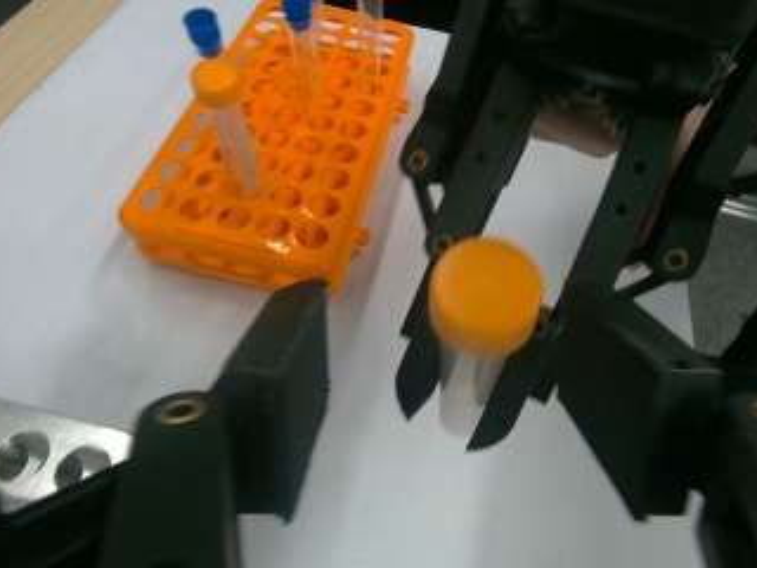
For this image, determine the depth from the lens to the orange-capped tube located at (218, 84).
21.9 cm
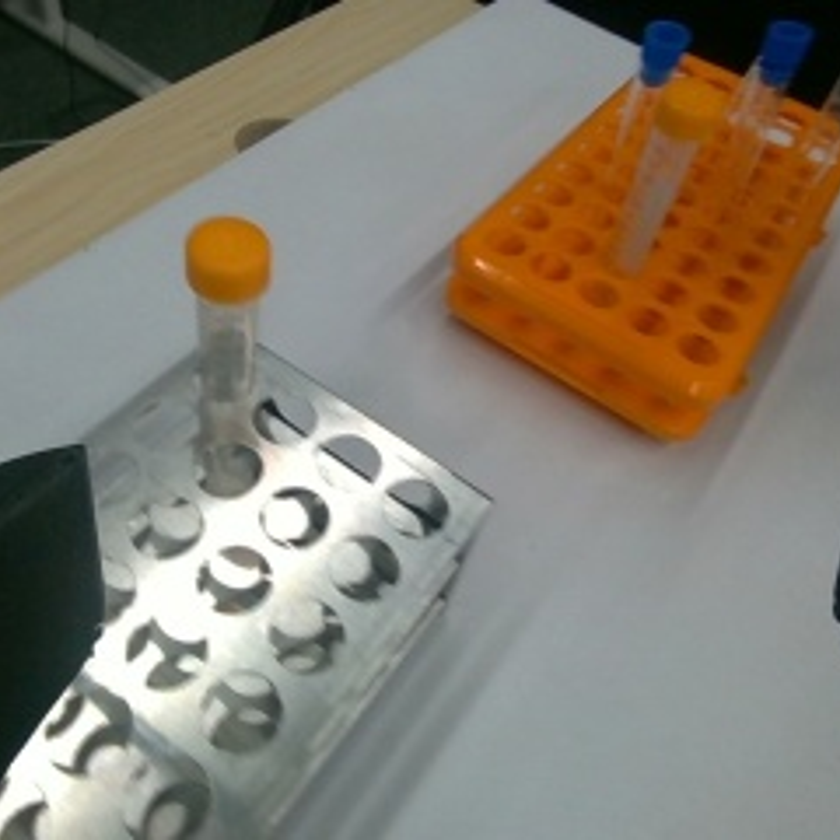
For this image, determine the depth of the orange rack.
29.4 cm
